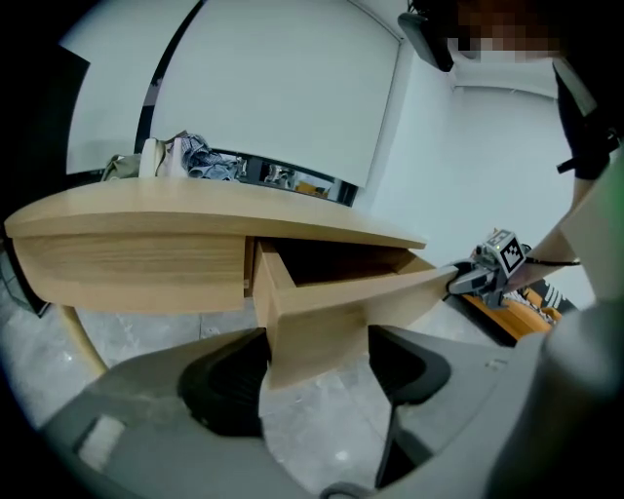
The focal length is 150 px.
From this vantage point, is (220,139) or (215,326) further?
(220,139)

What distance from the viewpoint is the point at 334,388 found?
0.347 metres

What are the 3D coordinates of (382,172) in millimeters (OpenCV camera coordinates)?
(558, -683, 1088)

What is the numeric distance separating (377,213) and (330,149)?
69.1 cm

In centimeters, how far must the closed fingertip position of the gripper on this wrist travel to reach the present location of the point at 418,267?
31.1

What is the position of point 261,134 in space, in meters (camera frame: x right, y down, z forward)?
(-0.358, -0.774, 0.779)

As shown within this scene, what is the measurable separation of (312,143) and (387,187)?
737mm

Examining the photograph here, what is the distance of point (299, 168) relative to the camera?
3.349 ft

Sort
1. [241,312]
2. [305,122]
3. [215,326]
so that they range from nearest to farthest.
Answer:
[215,326]
[241,312]
[305,122]

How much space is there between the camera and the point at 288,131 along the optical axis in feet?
2.697

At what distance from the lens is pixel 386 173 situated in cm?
109.7

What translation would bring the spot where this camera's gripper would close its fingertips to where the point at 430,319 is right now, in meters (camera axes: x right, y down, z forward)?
(0.717, 0.370, 0.641)

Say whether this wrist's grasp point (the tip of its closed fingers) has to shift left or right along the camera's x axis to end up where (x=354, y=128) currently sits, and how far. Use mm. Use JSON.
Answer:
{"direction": "right", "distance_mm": 296}

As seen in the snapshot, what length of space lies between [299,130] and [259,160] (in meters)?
0.351

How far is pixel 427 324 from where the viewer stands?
701 mm

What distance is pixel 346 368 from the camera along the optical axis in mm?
413

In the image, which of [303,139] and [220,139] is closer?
[220,139]

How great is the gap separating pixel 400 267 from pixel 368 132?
4.162 ft

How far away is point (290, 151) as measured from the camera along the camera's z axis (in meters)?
0.895

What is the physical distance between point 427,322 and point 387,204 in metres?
1.034

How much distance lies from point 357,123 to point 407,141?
19.91 inches

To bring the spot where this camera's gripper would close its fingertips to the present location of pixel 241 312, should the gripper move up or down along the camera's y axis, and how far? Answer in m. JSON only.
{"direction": "down", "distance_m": 0.181}

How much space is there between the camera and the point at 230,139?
0.724 m

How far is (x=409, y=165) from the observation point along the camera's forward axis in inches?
45.63

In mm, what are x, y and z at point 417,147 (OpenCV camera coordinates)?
(999, -1041, 1096)

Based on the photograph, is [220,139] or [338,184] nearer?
[220,139]

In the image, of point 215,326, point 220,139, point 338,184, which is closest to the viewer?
point 215,326
